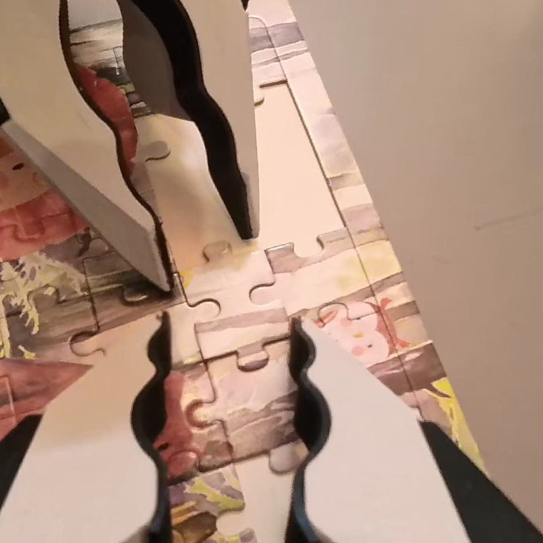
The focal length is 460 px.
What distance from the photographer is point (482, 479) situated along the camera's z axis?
7.7 centimetres

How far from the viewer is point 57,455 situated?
0.245 feet

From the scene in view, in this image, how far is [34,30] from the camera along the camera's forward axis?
0.387 feet

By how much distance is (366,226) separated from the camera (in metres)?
0.180

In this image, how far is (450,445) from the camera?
8.4 cm

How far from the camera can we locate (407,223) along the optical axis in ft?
0.596

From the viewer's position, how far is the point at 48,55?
0.394ft
